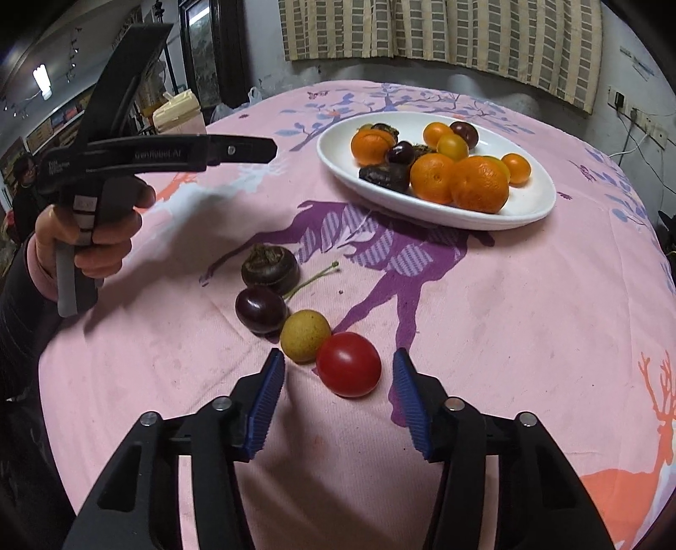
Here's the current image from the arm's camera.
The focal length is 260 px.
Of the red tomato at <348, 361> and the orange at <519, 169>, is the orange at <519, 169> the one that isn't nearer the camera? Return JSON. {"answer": "yes"}
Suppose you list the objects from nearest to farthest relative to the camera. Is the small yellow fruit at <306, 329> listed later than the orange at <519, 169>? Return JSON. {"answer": "no"}
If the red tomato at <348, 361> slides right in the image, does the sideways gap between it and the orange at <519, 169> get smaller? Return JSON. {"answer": "yes"}
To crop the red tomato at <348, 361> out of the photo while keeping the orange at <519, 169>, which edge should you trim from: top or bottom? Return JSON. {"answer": "bottom"}
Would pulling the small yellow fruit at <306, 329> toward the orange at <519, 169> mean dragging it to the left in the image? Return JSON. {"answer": "no"}
